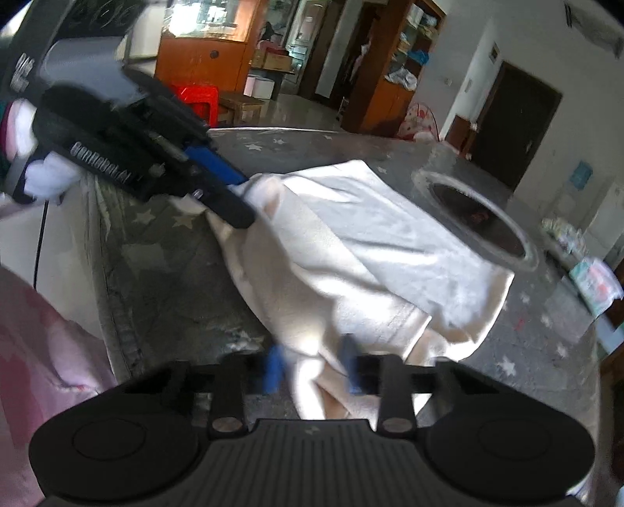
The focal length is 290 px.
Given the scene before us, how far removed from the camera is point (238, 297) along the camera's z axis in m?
0.19

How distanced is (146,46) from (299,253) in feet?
6.25

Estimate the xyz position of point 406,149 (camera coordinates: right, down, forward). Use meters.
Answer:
(0.247, -0.311, 0.680)

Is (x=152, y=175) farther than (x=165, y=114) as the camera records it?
No

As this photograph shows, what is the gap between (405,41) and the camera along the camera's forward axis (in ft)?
8.21

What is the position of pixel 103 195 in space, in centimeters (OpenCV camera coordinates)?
(-20.8, -7.4, 22.7)

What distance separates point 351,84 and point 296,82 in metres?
1.37

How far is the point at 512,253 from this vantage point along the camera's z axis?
1.372 feet

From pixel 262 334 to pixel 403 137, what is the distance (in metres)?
3.71

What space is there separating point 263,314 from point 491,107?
480.5 centimetres

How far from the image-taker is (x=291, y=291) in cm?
16.3

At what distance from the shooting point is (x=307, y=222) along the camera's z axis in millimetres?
235

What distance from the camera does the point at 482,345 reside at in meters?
0.22

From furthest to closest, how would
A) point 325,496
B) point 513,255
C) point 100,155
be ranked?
point 513,255
point 100,155
point 325,496

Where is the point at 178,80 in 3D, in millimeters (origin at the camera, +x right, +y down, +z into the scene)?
(-908, -1286, 1512)

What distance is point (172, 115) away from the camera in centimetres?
15.9

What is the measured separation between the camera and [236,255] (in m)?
0.20

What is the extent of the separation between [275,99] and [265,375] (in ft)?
14.24

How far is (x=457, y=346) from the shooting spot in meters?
0.19

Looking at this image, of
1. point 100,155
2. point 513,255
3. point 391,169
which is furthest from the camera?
point 391,169

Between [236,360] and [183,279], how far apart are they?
0.12 m

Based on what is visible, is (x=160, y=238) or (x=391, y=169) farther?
(x=391, y=169)

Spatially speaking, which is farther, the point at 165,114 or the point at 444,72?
the point at 444,72
